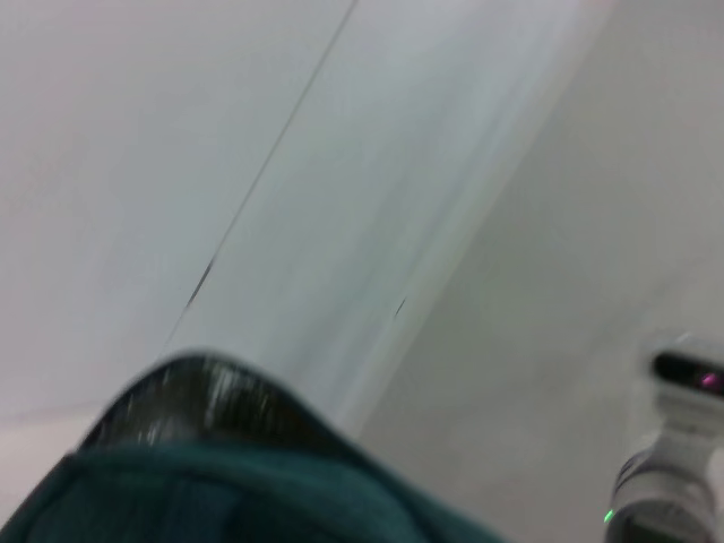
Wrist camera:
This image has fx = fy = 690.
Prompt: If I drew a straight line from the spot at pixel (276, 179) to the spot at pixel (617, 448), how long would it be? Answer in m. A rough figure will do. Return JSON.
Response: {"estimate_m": 1.4}

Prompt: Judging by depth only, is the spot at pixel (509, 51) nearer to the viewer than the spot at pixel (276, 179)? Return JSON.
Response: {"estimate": false}

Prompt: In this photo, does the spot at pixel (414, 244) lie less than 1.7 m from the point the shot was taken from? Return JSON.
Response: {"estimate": true}

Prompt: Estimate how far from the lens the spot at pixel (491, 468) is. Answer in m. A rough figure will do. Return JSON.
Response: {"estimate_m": 1.8}

